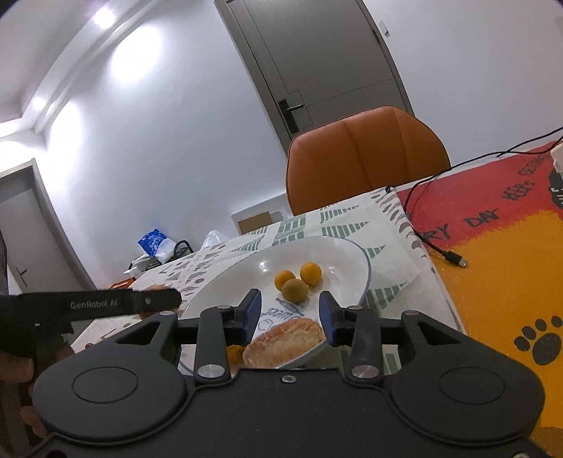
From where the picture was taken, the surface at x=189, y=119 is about 165.6cm away.
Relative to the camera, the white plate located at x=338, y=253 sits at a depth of 27.5cm.
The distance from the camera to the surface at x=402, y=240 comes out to 27.0cm.
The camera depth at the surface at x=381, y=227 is 33.5cm.
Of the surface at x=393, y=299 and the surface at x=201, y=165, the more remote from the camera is the surface at x=201, y=165.
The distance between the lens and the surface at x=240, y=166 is 175.1cm.
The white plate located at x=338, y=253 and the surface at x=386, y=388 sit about 22.7cm from each other.
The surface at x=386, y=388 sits 5.0cm from the camera.
